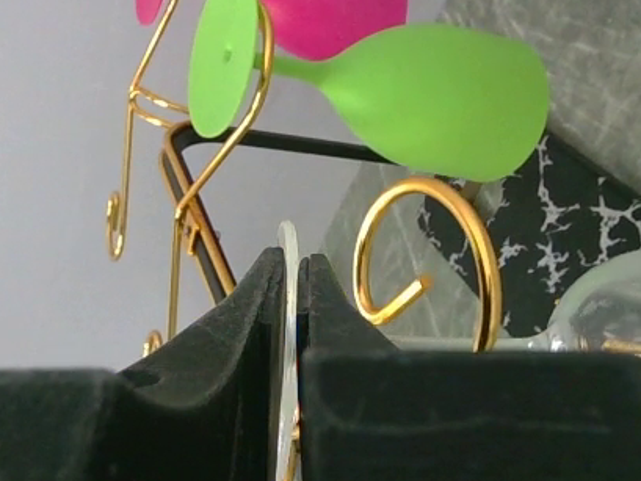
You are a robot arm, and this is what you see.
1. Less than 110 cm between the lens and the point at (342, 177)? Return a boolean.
True
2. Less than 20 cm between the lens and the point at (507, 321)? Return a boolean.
False
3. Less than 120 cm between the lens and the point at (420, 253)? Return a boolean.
True
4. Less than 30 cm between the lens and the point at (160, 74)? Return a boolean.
False
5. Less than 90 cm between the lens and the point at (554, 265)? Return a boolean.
True
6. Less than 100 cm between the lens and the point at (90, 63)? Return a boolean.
True
